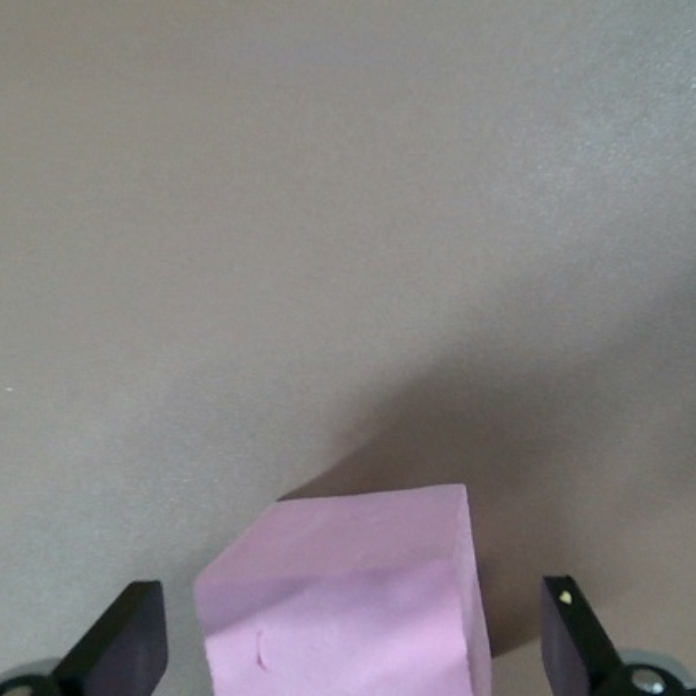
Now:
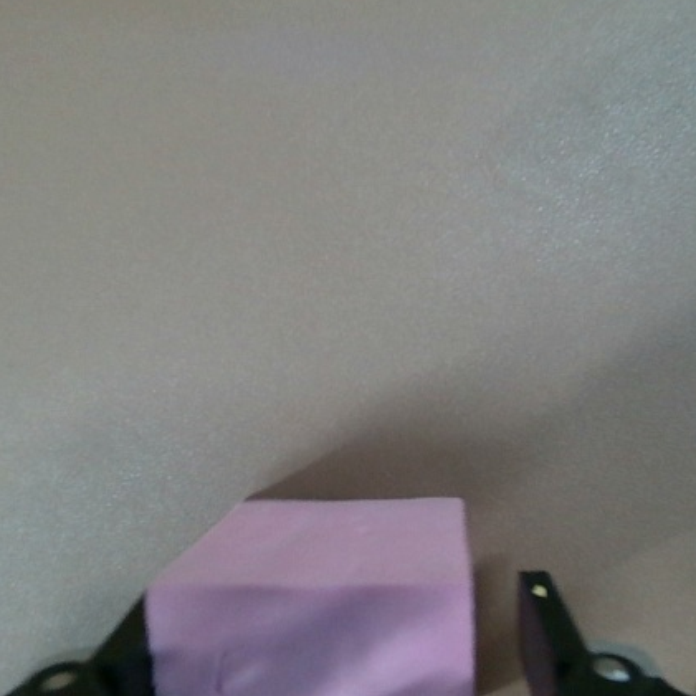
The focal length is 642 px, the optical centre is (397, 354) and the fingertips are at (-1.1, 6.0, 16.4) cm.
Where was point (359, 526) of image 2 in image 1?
[371, 517]
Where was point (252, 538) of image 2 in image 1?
[279, 534]
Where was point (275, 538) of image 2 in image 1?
[299, 533]
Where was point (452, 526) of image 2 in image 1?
[452, 511]
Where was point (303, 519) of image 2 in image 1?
[325, 514]
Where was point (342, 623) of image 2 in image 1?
[354, 607]
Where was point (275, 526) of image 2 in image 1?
[300, 522]
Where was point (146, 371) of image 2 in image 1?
[188, 389]
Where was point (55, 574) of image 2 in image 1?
[127, 567]
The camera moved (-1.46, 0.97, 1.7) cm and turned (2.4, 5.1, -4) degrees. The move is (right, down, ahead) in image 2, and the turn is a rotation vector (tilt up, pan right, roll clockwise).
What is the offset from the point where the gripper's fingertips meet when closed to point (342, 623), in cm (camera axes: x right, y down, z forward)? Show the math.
Match in image 1: (354, 607)
Lens distortion: small
Corrected for the turn = (354, 607) rotated by (-2.4, -5.1, 4) degrees = (276, 636)
Parallax in x = 276 - 342 = -66 px
Pixels from centre = 276 - 397 = -121 px
Depth = (focal length · move right - pixels from centre · move ahead) / parallax = (642 · (-1.46) - (-121) · 1.7) / (-66) = (-937.32 - (-205.7)) / (-66) = -731.62 / (-66) = 11.1 cm
Right of the camera = (x - centre x) · depth / focal length = (342 - 397) · 11.1 / 642 = -1.0 cm
Down from the camera = (y - centre y) · depth / focal length = (623 - 354) · 11.1 / 642 = 4.7 cm
Offset = (right, down, depth) - fingertips = (-1.0, 4.7, 11.1) - (-1.1, 6.0, 16.4) = (0.1, -1.3, -5.3) cm
Between the fingers? no
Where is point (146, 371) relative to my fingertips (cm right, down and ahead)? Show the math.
Match in image 1: (188, 389)
Lens distortion: small
Corrected for the turn = (188, 389) rotated by (-2.4, -5.1, 4) degrees = (119, 400)
Parallax in y = 400 - 371 = 29 px
Pixels from centre = 400 - 354 = 46 px
Depth = (focal length · move down - pixels from centre · move ahead) / parallax = (642 · 0.97 - 46 · 1.7) / 29 = (622.74 - 78.2) / 29 = 544.54 / 29 = 18.8 cm
Right of the camera = (x - centre x) · depth / focal length = (146 - 397) · 18.8 / 642 = -7.4 cm
Down from the camera = (y - centre y) · depth / focal length = (371 - 354) · 18.8 / 642 = 0.5 cm
Offset = (right, down, depth) - fingertips = (-7.4, 0.5, 18.8) - (-1.1, 6.0, 16.4) = (-6.3, -5.5, 2.4) cm
Between the fingers? no
